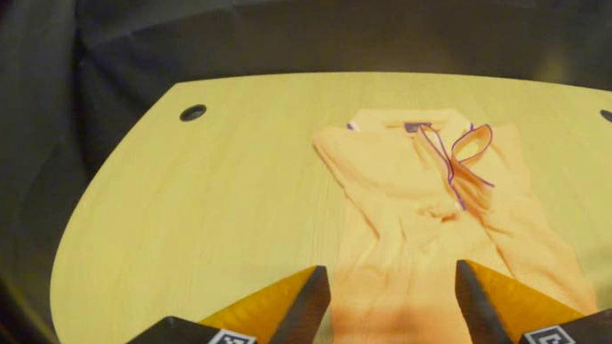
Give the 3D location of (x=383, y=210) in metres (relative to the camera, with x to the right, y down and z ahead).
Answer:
(0.077, 0.045, 0.277)

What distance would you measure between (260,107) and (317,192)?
261 mm

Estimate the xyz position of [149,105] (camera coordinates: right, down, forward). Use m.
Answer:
(-0.497, -0.205, 0.752)

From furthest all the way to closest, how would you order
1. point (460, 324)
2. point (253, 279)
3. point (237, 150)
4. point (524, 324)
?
1. point (237, 150)
2. point (253, 279)
3. point (460, 324)
4. point (524, 324)

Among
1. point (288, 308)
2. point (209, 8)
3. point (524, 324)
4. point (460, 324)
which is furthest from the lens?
point (209, 8)

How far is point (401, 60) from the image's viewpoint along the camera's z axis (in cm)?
52.4

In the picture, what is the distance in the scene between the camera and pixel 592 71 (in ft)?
1.22

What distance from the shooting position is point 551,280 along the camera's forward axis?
0.17 m

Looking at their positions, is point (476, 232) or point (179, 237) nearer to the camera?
point (476, 232)

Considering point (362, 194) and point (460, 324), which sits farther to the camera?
point (362, 194)

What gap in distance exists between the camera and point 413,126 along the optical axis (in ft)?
1.27

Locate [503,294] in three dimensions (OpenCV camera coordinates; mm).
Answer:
(79, 64, 90)

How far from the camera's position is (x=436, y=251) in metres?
0.23

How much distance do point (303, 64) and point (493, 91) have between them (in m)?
0.41

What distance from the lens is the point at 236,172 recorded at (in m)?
0.39

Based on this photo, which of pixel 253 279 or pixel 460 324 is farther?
pixel 253 279

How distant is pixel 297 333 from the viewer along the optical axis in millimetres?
96

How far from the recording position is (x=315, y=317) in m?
0.12

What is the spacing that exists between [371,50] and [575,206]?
49.4 centimetres

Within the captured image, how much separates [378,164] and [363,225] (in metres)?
0.09

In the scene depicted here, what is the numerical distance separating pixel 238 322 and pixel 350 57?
57.4cm

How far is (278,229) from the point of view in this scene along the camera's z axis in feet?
0.99

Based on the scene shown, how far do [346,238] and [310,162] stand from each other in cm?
14.2
